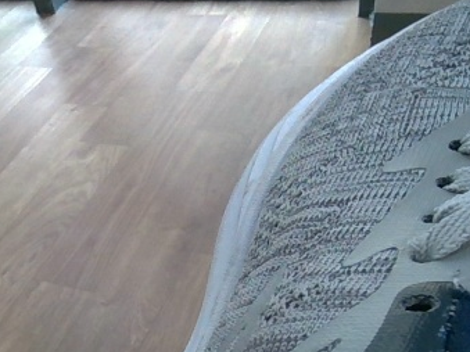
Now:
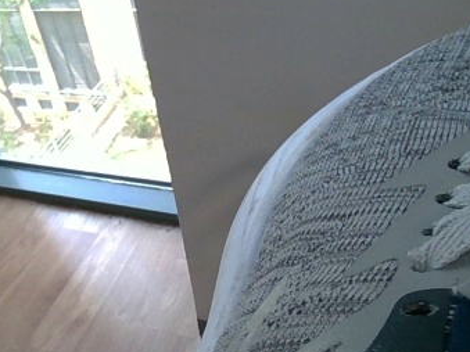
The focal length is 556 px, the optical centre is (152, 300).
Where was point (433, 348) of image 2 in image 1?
on the gripper
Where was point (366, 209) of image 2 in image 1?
moved
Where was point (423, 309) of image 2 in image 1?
on the gripper
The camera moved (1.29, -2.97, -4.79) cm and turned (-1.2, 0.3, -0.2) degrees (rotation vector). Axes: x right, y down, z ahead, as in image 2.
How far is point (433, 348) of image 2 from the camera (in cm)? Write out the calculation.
In image 1: it moves with the camera, so can't triangulate
Depth by eye ≈ 7.2 cm
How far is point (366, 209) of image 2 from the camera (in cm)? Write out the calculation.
In image 1: it moved, so can't triangulate
Depth by eye ≈ 10.9 cm
